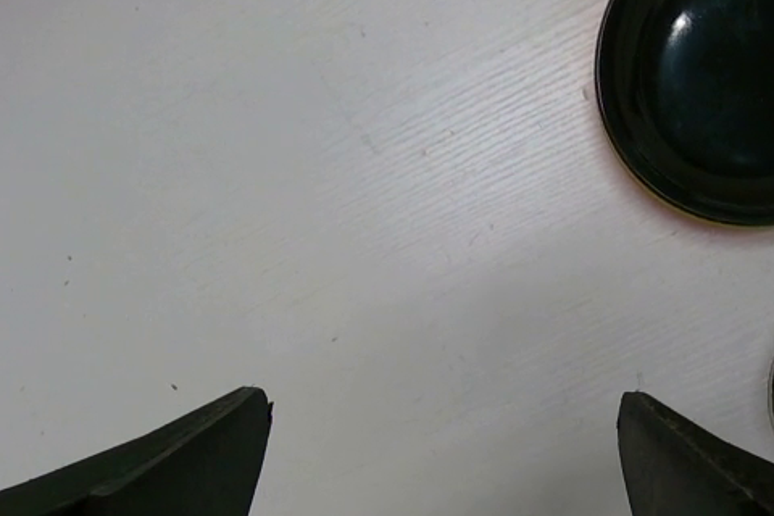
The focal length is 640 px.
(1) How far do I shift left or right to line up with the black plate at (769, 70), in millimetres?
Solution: 150 mm to the right.
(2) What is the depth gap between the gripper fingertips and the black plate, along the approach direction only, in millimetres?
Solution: About 204 mm, forward only.
